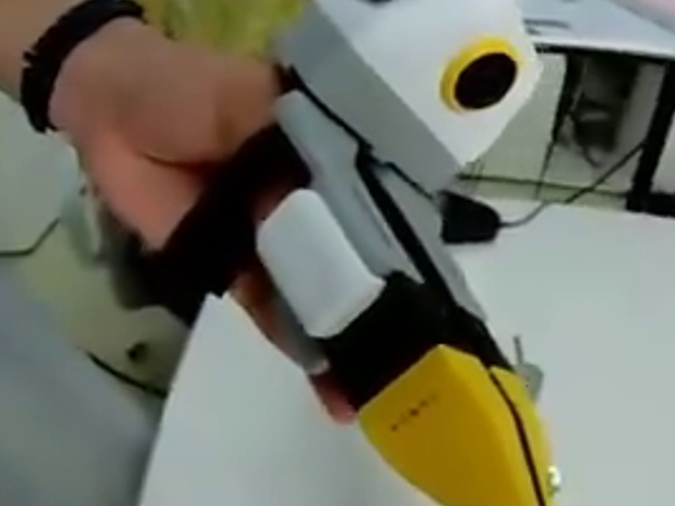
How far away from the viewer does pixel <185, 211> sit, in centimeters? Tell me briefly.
It's about 18.4 centimeters away.
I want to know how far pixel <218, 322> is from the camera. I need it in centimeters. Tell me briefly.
Depth: 41.6 centimeters.
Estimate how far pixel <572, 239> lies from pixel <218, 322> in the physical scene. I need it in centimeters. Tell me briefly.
About 32.8 centimeters apart.
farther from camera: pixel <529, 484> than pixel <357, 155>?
nope
